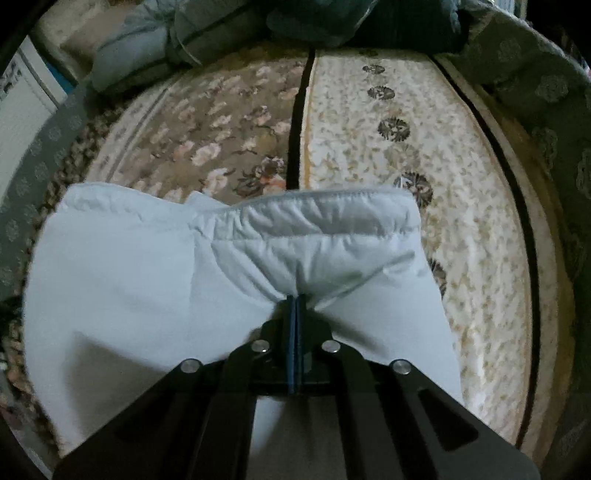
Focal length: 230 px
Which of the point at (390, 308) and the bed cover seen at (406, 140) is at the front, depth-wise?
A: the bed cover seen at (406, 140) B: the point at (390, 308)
B
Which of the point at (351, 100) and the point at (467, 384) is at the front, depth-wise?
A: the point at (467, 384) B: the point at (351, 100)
A
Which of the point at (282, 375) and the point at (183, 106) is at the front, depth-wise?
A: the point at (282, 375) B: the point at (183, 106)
A
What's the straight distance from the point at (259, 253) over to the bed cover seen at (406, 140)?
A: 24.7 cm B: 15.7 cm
A
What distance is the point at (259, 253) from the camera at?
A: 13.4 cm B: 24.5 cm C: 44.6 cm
A
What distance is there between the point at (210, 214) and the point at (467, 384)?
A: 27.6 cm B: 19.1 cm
A
